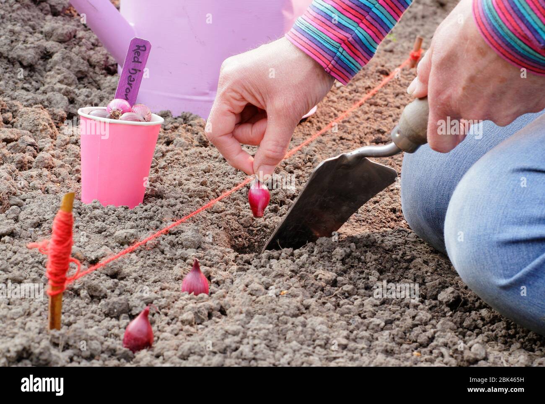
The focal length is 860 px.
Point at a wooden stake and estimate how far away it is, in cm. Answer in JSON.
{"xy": [59, 296], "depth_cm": 66.4}
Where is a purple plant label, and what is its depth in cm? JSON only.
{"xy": [133, 69], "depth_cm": 88.1}
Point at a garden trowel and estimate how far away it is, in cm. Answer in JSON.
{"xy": [346, 183], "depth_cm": 83.0}
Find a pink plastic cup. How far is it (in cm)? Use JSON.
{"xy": [115, 158], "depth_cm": 85.1}
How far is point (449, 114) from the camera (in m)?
0.688
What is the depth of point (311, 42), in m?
0.750
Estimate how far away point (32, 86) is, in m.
1.110
